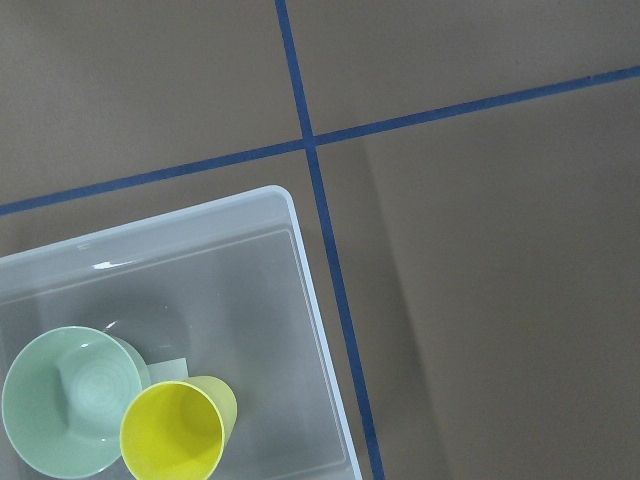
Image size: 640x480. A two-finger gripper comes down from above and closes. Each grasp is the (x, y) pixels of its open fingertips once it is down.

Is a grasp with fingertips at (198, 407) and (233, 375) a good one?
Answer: Yes

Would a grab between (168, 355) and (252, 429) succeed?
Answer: No

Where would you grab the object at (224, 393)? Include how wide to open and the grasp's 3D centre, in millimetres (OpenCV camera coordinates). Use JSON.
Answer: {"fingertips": [[195, 413], [243, 375]], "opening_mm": 48, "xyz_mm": [-80, 119, 365]}

